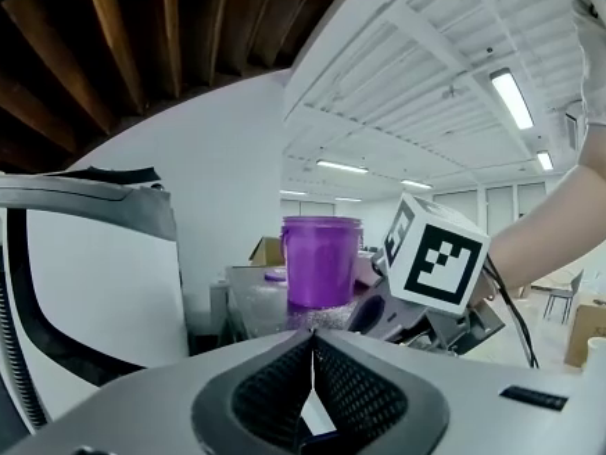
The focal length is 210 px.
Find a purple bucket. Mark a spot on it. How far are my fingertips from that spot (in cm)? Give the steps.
Where the fingertips would meet: at (324, 320), depth: about 11.0 cm
Purple bucket: at (319, 260), depth: about 36.5 cm
Ahead = object depth - fingertip depth = 36.5 - 11.0 = 25.5 cm
Right of the fingertips: about 0.9 cm
Down from the fingertips: about 0.9 cm
Straight-line distance = sqrt(ahead^2 + right^2 + down^2) = sqrt(25.5^2 + 0.9^2 + 0.9^2) = 25.5 cm
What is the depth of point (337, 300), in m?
0.38
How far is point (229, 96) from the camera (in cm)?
152.3
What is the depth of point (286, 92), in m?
1.93
